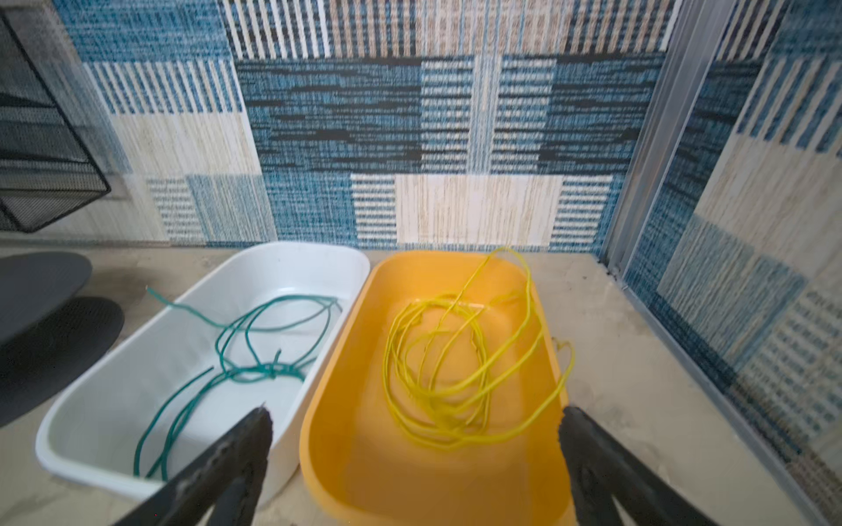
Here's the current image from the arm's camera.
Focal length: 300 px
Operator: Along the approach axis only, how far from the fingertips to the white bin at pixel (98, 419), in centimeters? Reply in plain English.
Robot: The approach-axis offset between the TCP and the white bin at pixel (98, 419) is 7.9 cm.
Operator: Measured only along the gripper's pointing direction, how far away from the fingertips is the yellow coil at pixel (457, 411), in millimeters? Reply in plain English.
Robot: The approach-axis offset between the TCP and the yellow coil at pixel (457, 411) is 106 mm.
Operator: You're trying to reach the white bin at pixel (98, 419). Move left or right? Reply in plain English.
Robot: With respect to the fingers, the white bin at pixel (98, 419) is located on the left.
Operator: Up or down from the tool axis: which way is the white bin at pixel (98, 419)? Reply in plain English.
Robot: For pointing at the white bin at pixel (98, 419), the required vertical shift in the gripper's frame is down.
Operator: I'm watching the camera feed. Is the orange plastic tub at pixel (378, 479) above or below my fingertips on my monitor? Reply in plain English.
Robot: In the picture, the orange plastic tub at pixel (378, 479) is below the fingertips.
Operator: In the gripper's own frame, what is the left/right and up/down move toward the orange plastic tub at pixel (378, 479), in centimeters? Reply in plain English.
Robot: To line the gripper up with the orange plastic tub at pixel (378, 479) in its own frame, it should move 2.5 cm left and 13.8 cm down.
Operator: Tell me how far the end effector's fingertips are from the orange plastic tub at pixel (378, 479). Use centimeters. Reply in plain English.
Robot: Measured from the fingertips, the orange plastic tub at pixel (378, 479) is 15.3 cm away.
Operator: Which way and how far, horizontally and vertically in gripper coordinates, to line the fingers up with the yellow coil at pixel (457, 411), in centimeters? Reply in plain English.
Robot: In the end effector's frame, pointing the fingers straight at the yellow coil at pixel (457, 411) calls for a shift of 3.6 cm right and 13.0 cm down.
